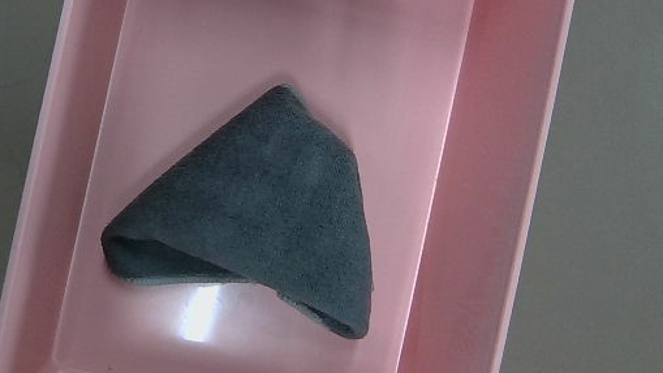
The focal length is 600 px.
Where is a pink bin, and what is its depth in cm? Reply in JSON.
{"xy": [48, 261], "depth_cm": 33.5}
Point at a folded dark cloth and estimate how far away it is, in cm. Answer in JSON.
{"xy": [265, 209], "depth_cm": 36.5}
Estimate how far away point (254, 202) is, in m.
0.366
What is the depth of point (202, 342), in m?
0.394
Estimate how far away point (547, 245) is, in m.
0.413
